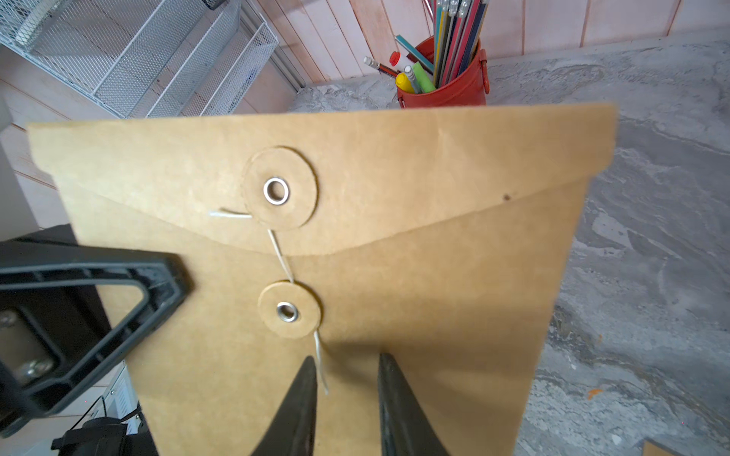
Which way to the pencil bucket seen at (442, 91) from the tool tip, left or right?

Right.

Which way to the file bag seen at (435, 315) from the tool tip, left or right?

Right.

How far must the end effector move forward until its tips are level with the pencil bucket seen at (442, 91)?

Around 0.248 m.

